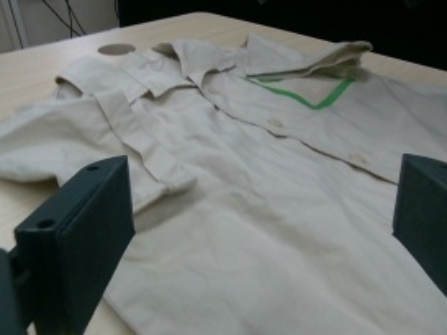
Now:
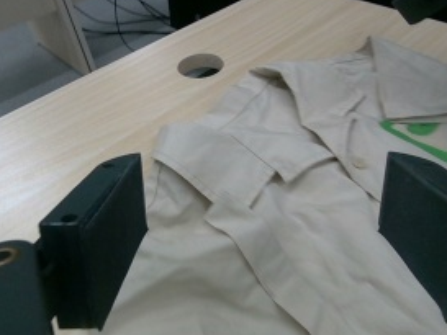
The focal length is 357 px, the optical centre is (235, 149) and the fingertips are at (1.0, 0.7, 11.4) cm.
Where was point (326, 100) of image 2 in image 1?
[204, 64]
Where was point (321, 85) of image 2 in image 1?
[202, 54]
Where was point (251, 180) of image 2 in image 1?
[128, 93]
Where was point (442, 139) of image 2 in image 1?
[281, 85]
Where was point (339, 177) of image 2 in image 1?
[196, 96]
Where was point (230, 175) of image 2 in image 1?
[112, 89]
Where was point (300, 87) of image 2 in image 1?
[184, 54]
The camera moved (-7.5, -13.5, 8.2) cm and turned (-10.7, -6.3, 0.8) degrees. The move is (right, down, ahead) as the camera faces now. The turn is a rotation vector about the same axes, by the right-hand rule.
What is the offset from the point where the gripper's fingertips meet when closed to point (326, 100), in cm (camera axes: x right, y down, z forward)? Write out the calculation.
Same point in image 1: (204, 64)
Lens distortion: small
With the camera's turn undone = (204, 64) rotated by (10.7, 6.3, -0.8) degrees = (241, -10)
Shift in y = -10 − 100 = -110 px
Pixels from centre = -10 − 149 = -159 px
Depth = (focal length × move down − pixels from centre × move ahead) ÷ shift = (357 × (-13.5) − (-159) × 8.2) ÷ (-110) = (-4819.5 − (-1303.8)) ÷ (-110) = -3515.7 ÷ (-110) = 32.0 cm
Right of the camera = (x − centre x) × depth ÷ focal length = (326 − 235) × 32.0 ÷ 357 = 8.2 cm
Down from the camera = (y − centre y) × depth ÷ focal length = (100 − 149) × 32.0 ÷ 357 = -4.4 cm
From the fingertips = (right, down, depth) − fingertips = (8.2, -4.4, 32.0) − (1.0, 0.7, 11.4) = (7.2, -5.1, 20.6) cm
Between the fingers? no
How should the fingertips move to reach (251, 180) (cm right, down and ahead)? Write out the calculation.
Same point in image 1: (128, 93)
Lens distortion: small
With the camera's turn undone = (128, 93) rotated by (10.7, 6.3, -0.8) degrees = (164, 26)
Shift in y = 26 − 180 = -154 px
Pixels from centre = 26 − 149 = -123 px
Depth = (focal length × move down − pixels from centre × move ahead) ÷ shift = (357 × (-13.5) − (-123) × 8.2) ÷ (-154) = (-4819.5 − (-1008.6)) ÷ (-154) = -3810.9 ÷ (-154) = 24.7 cm
Right of the camera = (x − centre x) × depth ÷ focal length = (251 − 235) × 24.7 ÷ 357 = 1.1 cm
Down from the camera = (y − centre y) × depth ÷ focal length = (180 − 149) × 24.7 ÷ 357 = 2.1 cm
From the fingertips = (right, down, depth) − fingertips = (1.1, 2.1, 24.7) − (1.0, 0.7, 11.4) = (0.1, 1.4, 13.3) cm
Between the fingers? no
